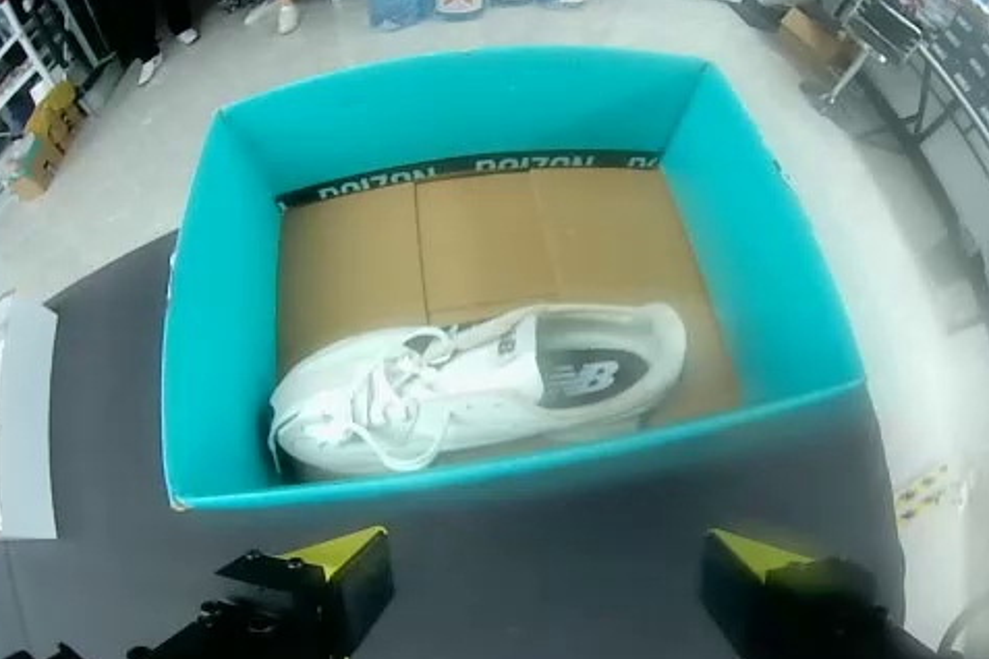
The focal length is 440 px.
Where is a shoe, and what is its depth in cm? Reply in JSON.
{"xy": [392, 398], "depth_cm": 25.2}
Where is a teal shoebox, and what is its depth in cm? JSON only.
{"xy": [494, 108], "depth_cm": 30.8}
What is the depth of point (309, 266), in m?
0.342
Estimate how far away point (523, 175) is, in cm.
39.5
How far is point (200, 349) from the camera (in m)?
0.202
